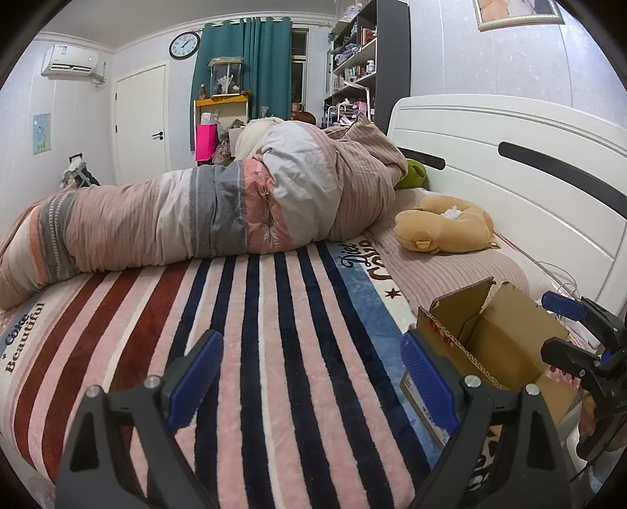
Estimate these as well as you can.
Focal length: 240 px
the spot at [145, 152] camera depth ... 229.6 cm
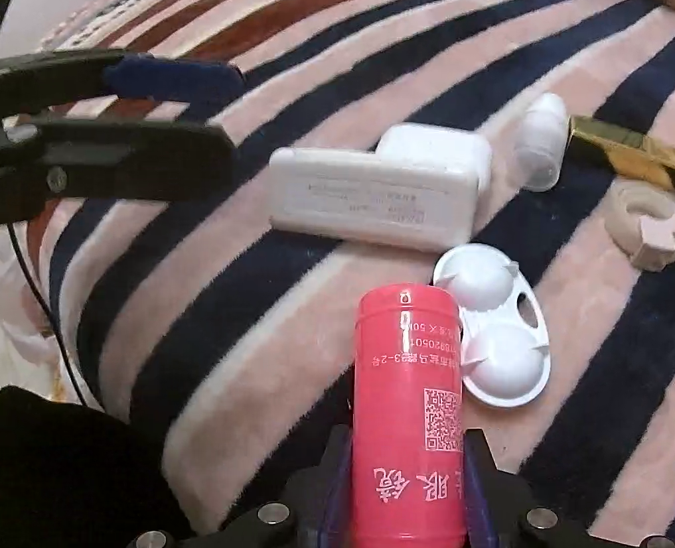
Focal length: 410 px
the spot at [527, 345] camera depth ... 11.9 cm
